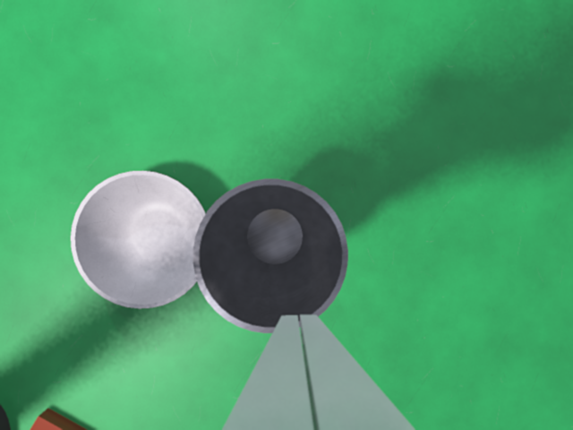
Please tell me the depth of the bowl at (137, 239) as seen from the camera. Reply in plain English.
It's about 208 mm away.

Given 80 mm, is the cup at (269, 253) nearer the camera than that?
no

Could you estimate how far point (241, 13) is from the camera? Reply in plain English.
About 211 mm from the camera.

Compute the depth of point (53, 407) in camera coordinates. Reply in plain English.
Point (53, 407) sits about 213 mm away.

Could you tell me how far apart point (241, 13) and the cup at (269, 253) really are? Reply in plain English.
211 mm

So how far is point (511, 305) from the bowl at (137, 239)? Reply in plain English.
They're about 342 mm apart.

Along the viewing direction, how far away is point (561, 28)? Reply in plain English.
I'd estimate 219 mm.

